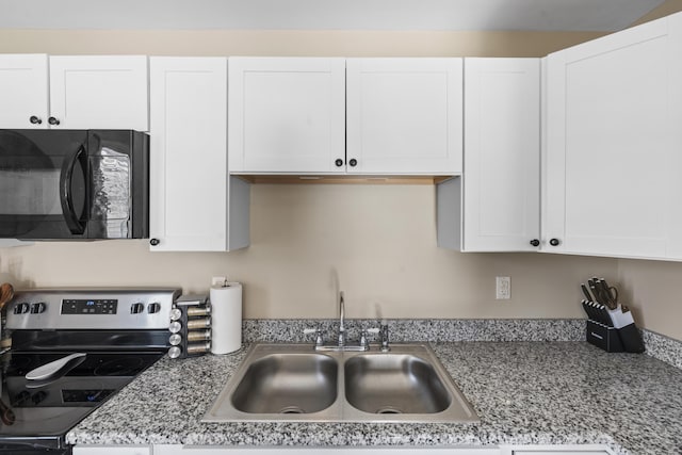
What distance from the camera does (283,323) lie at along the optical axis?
178 centimetres

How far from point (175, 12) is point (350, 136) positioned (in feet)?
3.37

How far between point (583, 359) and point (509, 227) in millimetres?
678

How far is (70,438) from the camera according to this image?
1.03 meters

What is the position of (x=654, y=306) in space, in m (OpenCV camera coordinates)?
(1.42, 0.36, 1.59)

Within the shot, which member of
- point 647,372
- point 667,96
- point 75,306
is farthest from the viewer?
point 75,306

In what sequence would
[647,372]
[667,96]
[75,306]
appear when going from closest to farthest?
[667,96] < [647,372] < [75,306]

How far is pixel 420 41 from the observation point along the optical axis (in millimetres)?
1784

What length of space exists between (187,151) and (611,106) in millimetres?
1685

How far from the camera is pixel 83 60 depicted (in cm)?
149

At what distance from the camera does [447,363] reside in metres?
1.50

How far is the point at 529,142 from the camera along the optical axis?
150cm

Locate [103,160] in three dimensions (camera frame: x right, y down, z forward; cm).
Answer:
(-95, -27, 140)

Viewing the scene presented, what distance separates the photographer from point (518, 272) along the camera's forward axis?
5.98ft

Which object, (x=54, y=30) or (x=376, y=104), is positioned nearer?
(x=376, y=104)

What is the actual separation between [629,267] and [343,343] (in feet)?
4.81

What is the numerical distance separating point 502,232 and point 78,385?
1799 millimetres

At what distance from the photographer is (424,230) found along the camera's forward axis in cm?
181

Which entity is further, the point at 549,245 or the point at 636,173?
the point at 549,245

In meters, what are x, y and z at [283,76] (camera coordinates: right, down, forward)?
(-0.24, -0.64, 1.48)

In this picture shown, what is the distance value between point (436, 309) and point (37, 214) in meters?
1.78

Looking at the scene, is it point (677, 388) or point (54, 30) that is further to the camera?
point (54, 30)

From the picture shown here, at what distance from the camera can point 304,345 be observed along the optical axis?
5.70 feet
